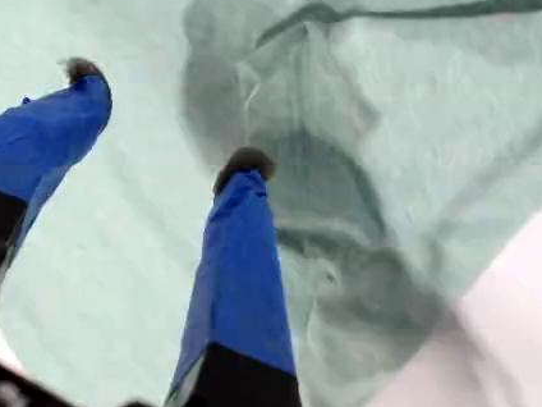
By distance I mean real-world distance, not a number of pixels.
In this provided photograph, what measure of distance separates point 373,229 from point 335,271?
0.97 inches

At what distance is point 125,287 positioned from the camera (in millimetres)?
294

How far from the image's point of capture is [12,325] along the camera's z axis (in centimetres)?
33.4

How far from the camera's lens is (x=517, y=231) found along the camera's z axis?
8.78 inches

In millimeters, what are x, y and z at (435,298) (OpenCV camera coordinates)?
(61, 36, 240)

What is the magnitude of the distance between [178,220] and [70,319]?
9.4 centimetres

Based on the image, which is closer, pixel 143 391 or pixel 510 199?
pixel 510 199

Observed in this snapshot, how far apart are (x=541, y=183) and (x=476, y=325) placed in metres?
0.06

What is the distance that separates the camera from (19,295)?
1.065ft

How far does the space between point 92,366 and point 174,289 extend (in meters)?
0.08

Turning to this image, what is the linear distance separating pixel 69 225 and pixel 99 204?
0.02 m

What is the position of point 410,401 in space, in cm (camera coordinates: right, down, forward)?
(5.6, 7.9, 25.8)

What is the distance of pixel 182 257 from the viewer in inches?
10.84

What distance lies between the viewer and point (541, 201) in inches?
8.56

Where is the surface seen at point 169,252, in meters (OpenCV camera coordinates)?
(-0.046, 0.022, 0.278)

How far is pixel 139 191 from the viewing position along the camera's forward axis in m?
0.27

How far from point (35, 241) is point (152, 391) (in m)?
0.10

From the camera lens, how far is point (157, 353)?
0.30 meters

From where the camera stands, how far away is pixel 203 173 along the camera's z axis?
25.9 centimetres

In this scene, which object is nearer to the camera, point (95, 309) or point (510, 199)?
point (510, 199)
